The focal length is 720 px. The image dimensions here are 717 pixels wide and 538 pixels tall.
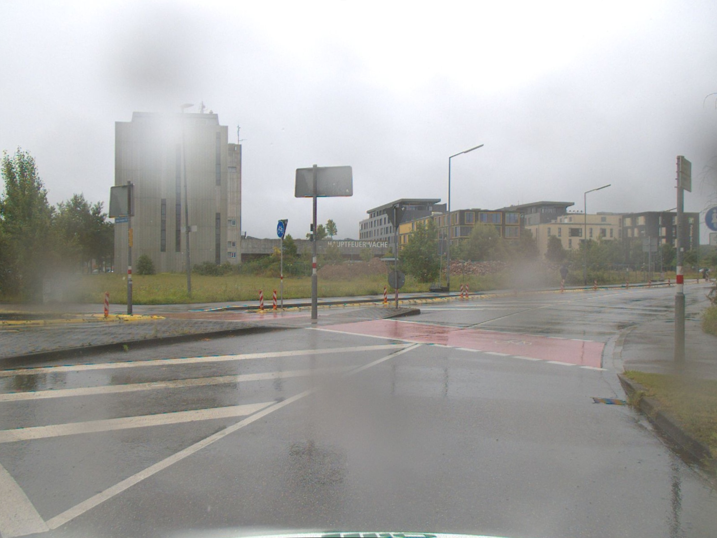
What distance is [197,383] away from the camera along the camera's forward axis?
977 centimetres

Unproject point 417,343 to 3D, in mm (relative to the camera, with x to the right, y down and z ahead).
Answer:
(1270, 1527, 15569)

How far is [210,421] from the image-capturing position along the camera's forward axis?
745cm

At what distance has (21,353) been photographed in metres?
11.0

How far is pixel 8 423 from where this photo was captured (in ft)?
35.1

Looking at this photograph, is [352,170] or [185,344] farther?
[352,170]

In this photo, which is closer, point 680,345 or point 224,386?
point 224,386

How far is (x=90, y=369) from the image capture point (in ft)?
35.7

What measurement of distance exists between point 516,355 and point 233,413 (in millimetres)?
7443

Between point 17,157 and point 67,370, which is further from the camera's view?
point 17,157

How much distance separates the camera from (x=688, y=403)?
822 cm

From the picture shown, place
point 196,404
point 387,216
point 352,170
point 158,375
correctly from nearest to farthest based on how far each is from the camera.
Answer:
1. point 196,404
2. point 158,375
3. point 352,170
4. point 387,216

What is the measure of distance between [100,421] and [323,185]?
46.3ft

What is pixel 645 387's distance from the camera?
9601mm

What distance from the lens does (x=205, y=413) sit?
7790mm

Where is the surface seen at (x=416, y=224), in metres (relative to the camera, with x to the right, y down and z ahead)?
(4.69, -3.45, 59.31)

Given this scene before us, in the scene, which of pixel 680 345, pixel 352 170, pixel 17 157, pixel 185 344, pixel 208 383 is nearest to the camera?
pixel 208 383

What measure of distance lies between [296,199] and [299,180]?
0.53m

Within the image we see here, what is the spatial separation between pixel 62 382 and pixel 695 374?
32.3 ft

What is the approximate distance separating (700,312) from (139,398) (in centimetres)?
1733

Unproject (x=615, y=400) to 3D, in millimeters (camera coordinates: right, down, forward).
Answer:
(3257, 1580, 9247)

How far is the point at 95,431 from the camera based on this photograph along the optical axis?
268 inches

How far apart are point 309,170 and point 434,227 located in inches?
1535
